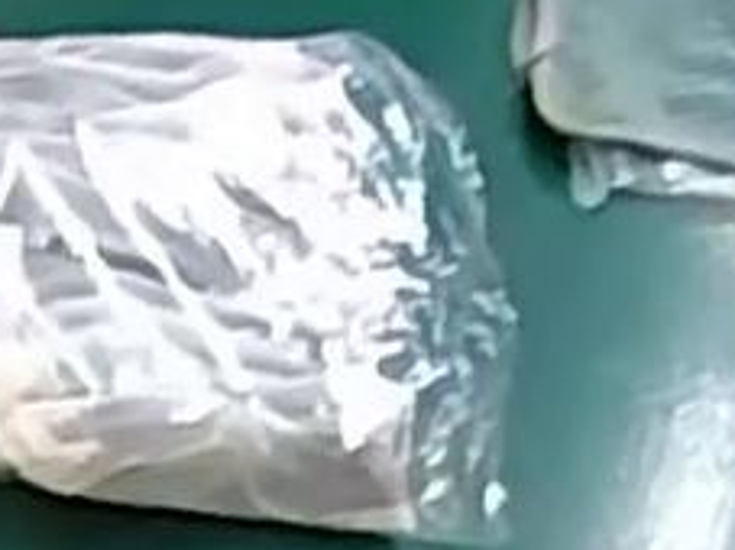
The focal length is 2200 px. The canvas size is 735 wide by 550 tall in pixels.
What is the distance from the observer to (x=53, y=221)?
738 millimetres

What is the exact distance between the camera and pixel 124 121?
0.765m

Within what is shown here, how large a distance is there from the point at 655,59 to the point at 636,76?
0.052 ft

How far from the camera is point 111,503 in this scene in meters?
0.712

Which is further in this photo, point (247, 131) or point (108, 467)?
point (247, 131)

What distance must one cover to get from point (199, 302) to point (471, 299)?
9.1 centimetres

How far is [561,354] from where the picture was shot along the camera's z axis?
0.820m

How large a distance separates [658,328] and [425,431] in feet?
0.466

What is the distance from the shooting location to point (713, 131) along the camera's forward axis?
0.905 meters

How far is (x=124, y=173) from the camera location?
2.517ft

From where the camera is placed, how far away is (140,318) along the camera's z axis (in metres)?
0.724

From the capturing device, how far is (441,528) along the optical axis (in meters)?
0.732

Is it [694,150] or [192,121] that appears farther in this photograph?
[694,150]

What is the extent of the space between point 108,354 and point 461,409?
0.116 m

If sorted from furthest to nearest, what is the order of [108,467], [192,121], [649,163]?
[649,163], [192,121], [108,467]

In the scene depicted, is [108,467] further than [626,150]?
No

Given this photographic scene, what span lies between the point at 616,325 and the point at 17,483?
238mm

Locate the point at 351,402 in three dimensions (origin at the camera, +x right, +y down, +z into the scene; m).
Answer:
(-0.005, 0.042, 0.723)

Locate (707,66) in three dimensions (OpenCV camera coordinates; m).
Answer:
(0.142, -0.087, 0.933)

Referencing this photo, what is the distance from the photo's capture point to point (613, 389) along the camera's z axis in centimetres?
80.9

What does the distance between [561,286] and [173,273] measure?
0.167m

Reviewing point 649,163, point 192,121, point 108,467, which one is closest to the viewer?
point 108,467

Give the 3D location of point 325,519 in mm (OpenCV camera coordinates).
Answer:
(-14, 79, 719)
